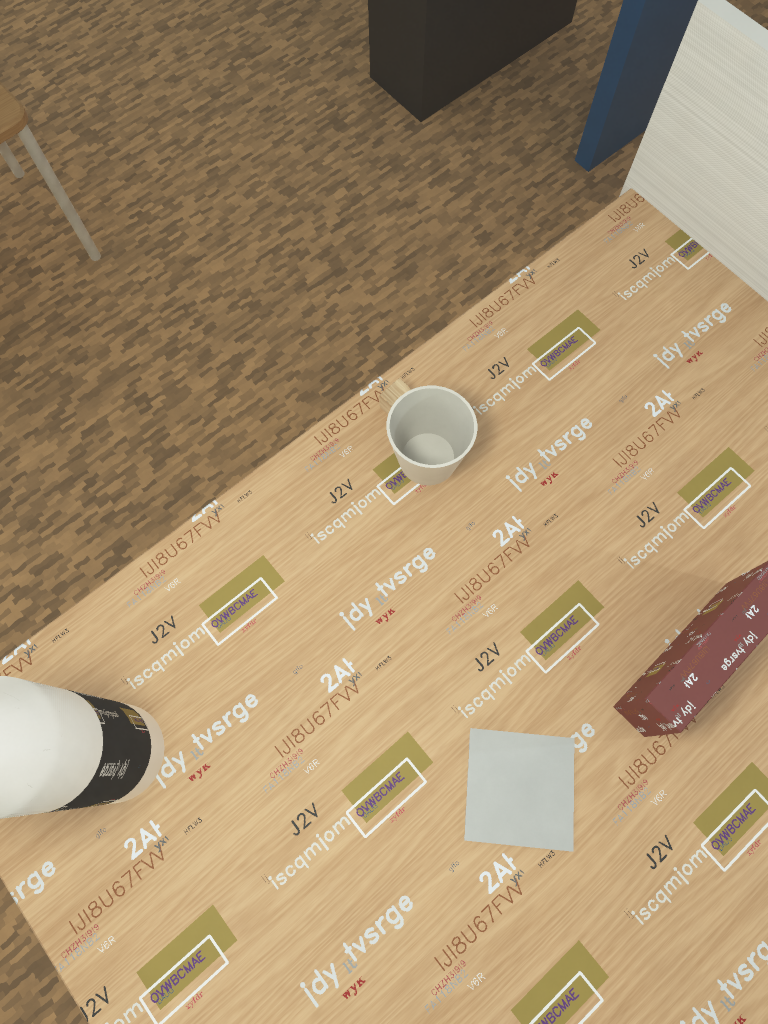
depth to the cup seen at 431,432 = 30.8 inches
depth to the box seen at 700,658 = 24.3 inches
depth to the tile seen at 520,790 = 26.3 inches
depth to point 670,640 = 28.1 inches
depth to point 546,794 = 26.2 inches
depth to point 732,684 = 27.6 inches
